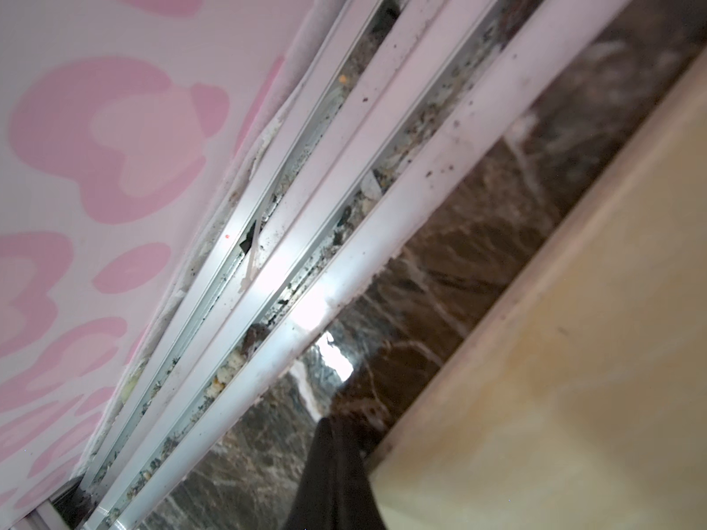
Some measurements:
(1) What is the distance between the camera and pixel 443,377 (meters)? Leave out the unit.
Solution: 0.076
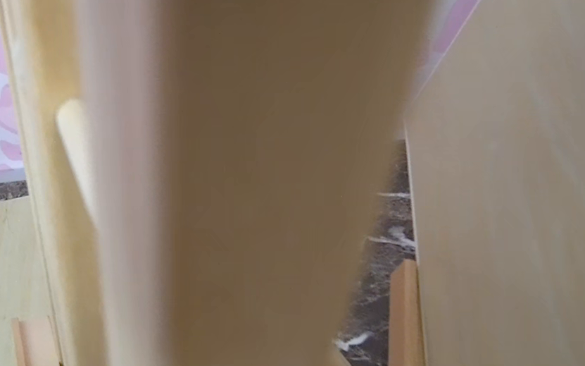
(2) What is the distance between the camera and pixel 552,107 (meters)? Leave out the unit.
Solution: 0.231
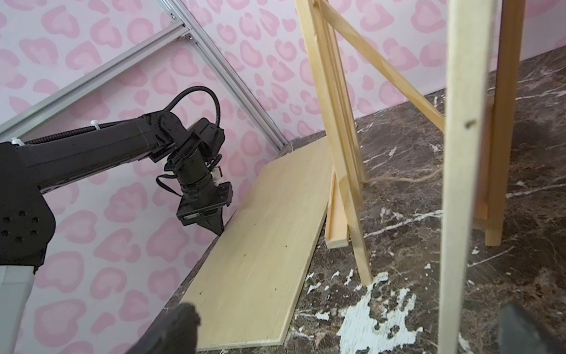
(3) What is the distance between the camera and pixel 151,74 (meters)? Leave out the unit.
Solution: 0.822
